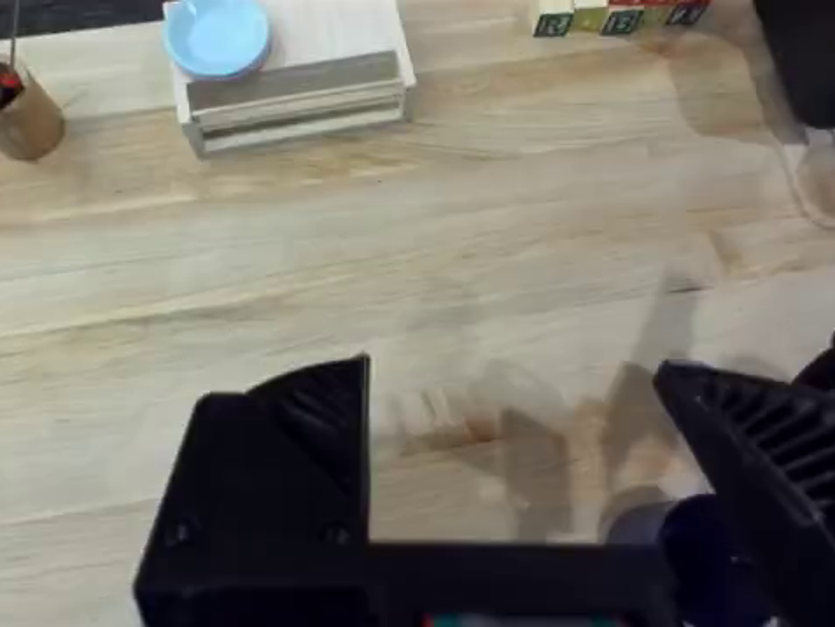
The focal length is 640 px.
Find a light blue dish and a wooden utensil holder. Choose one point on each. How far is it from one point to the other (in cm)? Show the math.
Light blue dish: pixel (217, 32), depth ≈ 48.8 cm
Wooden utensil holder: pixel (14, 116), depth ≈ 48.3 cm
Gap across the image ≈ 16.6 cm
Depth gap = 48.8 - 48.3 = 0.5 cm
Straight-line distance = sqrt(gap across the image^2 + depth gap^2) = sqrt(16.6^2 + 0.5^2) = 16.6 cm
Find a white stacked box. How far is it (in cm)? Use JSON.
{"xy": [291, 93], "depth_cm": 50.9}
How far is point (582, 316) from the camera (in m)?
0.50
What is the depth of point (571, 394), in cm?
48.5
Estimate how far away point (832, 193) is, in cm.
53.4
